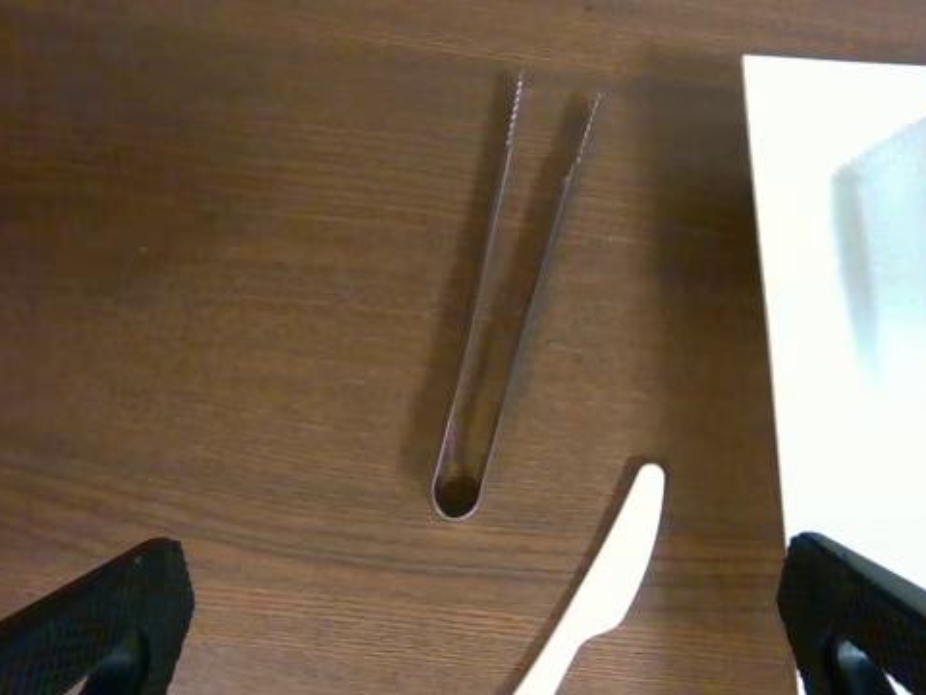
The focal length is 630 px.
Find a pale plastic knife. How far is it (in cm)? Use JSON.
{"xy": [600, 601], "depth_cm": 27.2}
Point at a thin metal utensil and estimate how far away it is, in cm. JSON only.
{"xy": [456, 481], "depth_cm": 28.5}
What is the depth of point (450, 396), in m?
0.295
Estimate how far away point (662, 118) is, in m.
0.338
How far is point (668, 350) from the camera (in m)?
0.305
